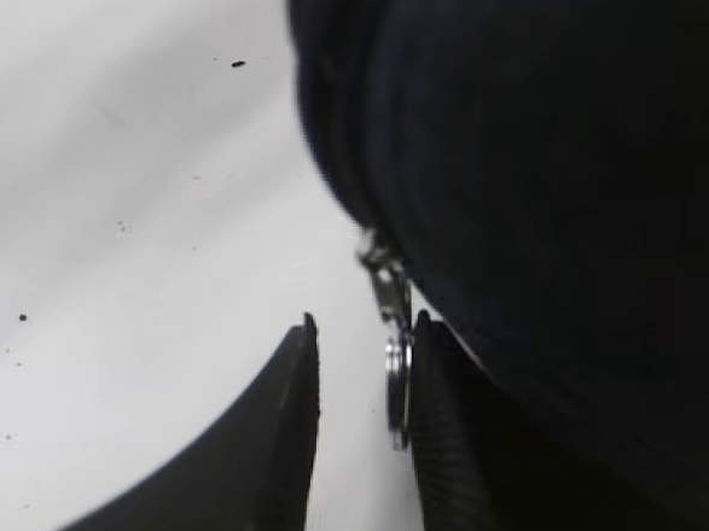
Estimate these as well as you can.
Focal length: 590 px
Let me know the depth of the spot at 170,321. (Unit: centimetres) About 21.2 cm from the camera.
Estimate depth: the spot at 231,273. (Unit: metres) Estimated at 0.215 m.
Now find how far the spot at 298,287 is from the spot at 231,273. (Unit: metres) Best guess: 0.029 m.
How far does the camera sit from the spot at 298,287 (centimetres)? I'd estimate 20.2 cm.
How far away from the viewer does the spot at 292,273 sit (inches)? 8.1 in.
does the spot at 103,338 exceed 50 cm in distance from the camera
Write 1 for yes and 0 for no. 0
